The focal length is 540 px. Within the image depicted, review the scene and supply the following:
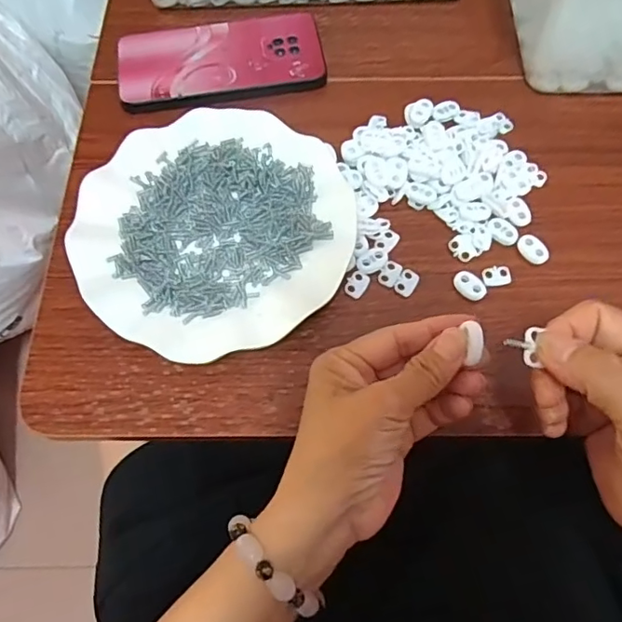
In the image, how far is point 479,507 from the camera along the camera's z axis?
0.394m

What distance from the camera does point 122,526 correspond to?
41.0 cm

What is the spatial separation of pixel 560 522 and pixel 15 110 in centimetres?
69.7

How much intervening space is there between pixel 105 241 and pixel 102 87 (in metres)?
0.158

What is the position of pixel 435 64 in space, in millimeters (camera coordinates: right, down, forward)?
(104, -206, 453)

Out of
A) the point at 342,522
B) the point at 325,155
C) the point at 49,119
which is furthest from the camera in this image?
the point at 49,119

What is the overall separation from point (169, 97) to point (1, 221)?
14.71 inches

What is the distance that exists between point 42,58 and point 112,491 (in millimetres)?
554

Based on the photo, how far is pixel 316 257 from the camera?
359mm

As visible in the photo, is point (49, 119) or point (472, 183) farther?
point (49, 119)

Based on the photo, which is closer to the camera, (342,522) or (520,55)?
(342,522)

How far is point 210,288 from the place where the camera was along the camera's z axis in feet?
1.172

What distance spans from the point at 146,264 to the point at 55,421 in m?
0.113

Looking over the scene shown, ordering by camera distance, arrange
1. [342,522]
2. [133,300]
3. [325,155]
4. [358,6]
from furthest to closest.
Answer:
[358,6] > [325,155] > [133,300] > [342,522]

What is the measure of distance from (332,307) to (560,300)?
0.150 meters

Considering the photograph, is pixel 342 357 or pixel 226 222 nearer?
pixel 342 357

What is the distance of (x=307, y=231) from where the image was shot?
1.206ft

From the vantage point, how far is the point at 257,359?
349mm

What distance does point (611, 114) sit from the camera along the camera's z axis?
426mm

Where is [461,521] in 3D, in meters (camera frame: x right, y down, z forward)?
(0.109, 0.153, 0.394)

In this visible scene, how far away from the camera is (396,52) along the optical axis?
461 mm

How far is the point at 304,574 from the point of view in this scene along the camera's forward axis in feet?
0.810

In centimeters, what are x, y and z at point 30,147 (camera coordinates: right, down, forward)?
(-34.3, -19.9, 66.2)
